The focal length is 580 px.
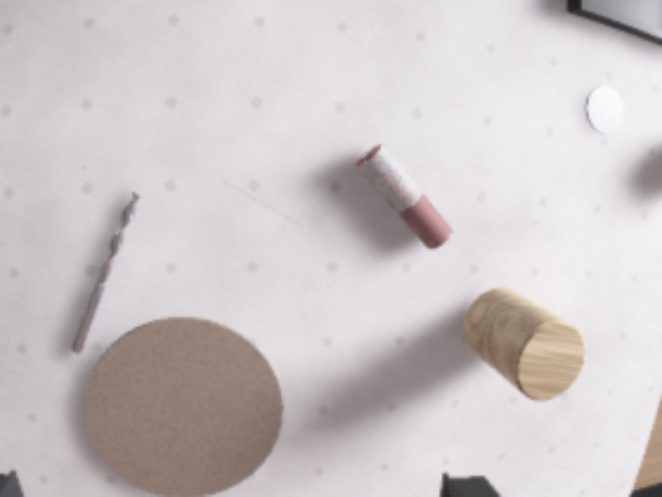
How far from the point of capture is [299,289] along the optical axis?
0.834ft

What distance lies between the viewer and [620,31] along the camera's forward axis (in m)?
0.266

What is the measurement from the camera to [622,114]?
0.895ft

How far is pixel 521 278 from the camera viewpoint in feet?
0.914

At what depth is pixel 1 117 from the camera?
21.1 cm

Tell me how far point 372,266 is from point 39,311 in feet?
0.490

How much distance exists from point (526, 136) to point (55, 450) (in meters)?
0.270

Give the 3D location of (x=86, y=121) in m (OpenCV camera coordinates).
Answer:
(-0.098, -0.055, 0.220)

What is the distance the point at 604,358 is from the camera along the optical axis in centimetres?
30.2

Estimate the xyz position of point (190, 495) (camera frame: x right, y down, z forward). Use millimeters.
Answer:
(-68, 119, 257)

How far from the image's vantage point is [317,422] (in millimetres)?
269

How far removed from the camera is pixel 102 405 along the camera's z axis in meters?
0.239
